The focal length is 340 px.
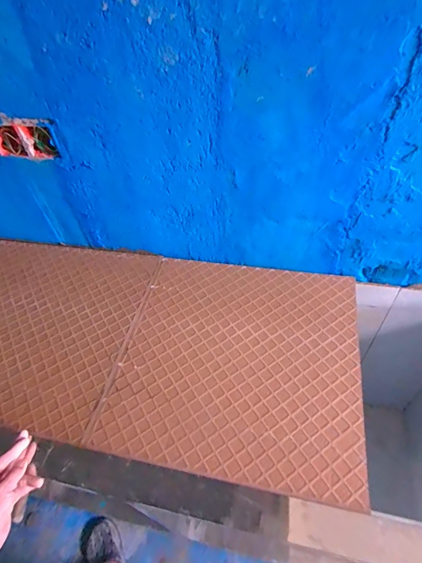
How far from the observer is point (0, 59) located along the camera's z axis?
0.662 m

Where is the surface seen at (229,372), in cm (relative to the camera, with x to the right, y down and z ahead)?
(3.8, 18.9, 71.1)

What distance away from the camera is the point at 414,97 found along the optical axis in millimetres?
540

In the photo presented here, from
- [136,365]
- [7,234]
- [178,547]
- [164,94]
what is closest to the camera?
[164,94]

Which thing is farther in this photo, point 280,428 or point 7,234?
point 7,234

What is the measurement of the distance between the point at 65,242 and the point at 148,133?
460mm

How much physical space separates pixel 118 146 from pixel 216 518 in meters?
0.708

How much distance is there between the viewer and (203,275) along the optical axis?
0.894m

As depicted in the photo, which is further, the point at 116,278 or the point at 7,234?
the point at 7,234

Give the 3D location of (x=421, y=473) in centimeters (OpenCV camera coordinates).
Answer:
(61.8, 56.4, 100.7)

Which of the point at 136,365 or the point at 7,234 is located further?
the point at 7,234

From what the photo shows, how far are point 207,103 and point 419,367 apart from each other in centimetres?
96.1

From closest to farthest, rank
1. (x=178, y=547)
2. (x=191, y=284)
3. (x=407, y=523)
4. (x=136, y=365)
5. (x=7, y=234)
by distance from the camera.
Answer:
1. (x=407, y=523)
2. (x=136, y=365)
3. (x=191, y=284)
4. (x=7, y=234)
5. (x=178, y=547)

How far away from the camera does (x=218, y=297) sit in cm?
84.2

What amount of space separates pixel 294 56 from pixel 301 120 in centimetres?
10.0

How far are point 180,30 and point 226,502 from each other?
756 millimetres

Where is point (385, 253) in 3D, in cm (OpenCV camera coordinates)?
(39.9, -6.4, 78.2)

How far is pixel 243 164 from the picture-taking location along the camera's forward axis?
697 millimetres

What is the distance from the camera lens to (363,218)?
0.720 m

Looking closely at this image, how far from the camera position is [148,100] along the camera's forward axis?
2.086ft

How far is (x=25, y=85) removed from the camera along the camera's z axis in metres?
0.678

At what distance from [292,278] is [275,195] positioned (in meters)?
0.227

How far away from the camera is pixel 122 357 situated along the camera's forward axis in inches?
29.69
